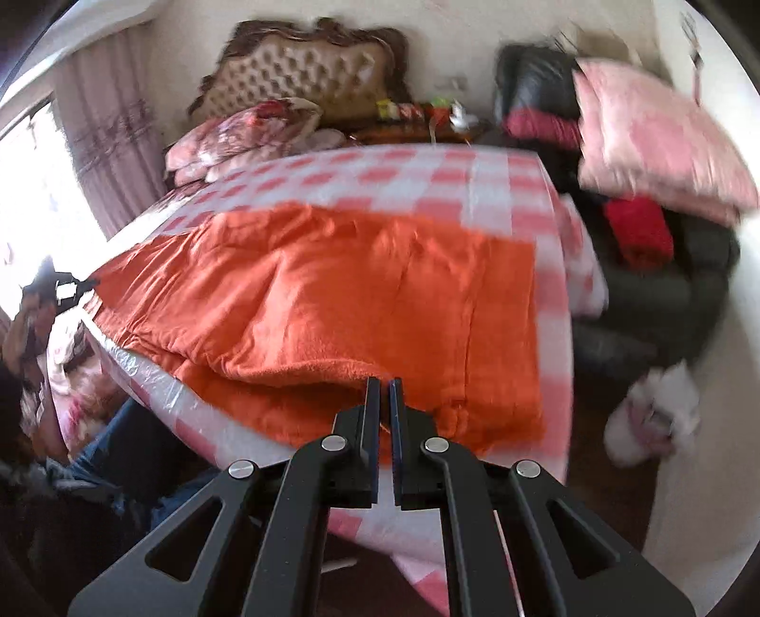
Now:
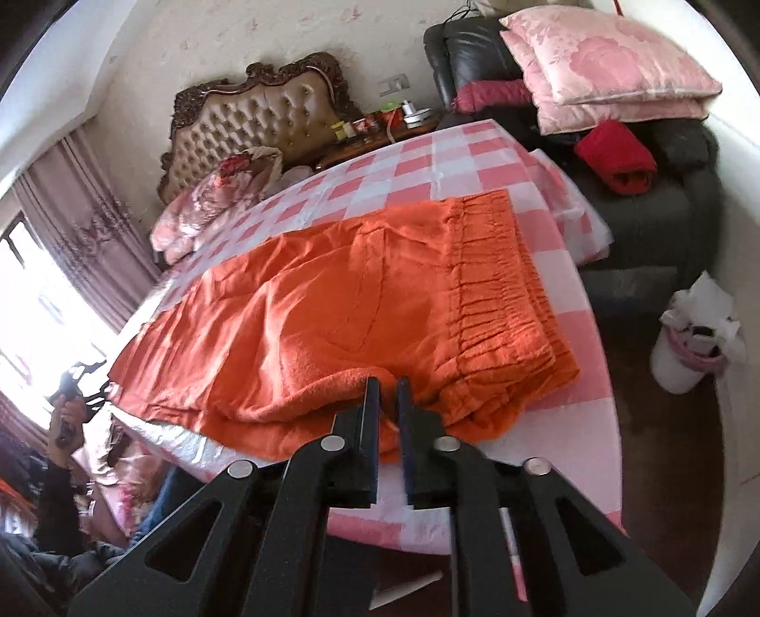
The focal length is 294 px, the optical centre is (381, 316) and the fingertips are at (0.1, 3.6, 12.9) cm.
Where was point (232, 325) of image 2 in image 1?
[236, 280]
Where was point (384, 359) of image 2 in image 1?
[388, 363]
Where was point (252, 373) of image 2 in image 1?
[248, 331]
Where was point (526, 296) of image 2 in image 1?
[524, 351]
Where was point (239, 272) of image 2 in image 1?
[255, 227]
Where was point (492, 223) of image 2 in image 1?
[513, 272]
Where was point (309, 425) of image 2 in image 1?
[298, 405]
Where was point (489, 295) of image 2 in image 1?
[494, 338]
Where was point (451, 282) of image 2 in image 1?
[463, 313]
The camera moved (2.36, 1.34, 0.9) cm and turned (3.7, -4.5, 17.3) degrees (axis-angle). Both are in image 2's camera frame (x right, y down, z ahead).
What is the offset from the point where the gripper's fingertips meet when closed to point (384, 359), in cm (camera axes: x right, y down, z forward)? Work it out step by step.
Match in image 1: (388, 363)
Lens distortion: small
With the camera's turn undone = (388, 363) rotated by (-3.7, 4.5, -17.3) degrees = (428, 375)
Disparity in x = 428 − 384 = 44 px
Pixels from centre = 428 − 381 = 47 px
Depth = (focal length × move right − pixels from centre × move ahead) / disparity = (294 × 2.36 − 47 × 0.9) / 44 = (693.84 − 42.3) / 44 = 651.54 / 44 = 14.8 cm
Right of the camera = (x − centre x) × depth / focal length = (384 − 381) × 14.8 / 294 = 0.2 cm
Down from the camera = (y − centre y) × depth / focal length = (359 − 316) × 14.8 / 294 = 2.2 cm
From the fingertips = (right, down, depth) − fingertips = (0.2, 2.2, 14.8) − (0.1, 3.6, 12.9) = (0.1, -1.4, 1.9) cm
Would the fingertips close on that exact spot? no
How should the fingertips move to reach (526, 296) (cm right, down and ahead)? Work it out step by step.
Match in image 1: (524, 351)
Lens distortion: too large to triangulate
Depth ≈ 13.5 cm
Right of the camera ≈ 7.3 cm
Down from the camera ≈ -1.0 cm
From the fingertips = (right, down, depth) − fingertips = (7.3, -1.0, 13.5) − (0.1, 3.6, 12.9) = (7.2, -4.6, 0.6) cm
Would the fingertips close on that exact spot? no
